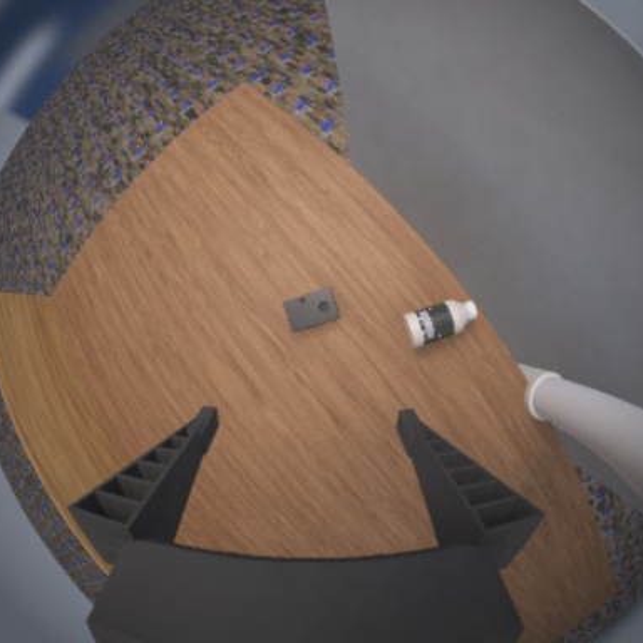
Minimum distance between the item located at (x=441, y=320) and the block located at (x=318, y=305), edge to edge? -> 10.4 centimetres
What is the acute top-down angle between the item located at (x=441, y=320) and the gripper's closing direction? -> 19 deg
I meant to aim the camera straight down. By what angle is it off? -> 8 deg
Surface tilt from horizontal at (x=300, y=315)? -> 0 deg
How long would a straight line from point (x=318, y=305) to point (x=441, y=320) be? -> 19.8 centimetres
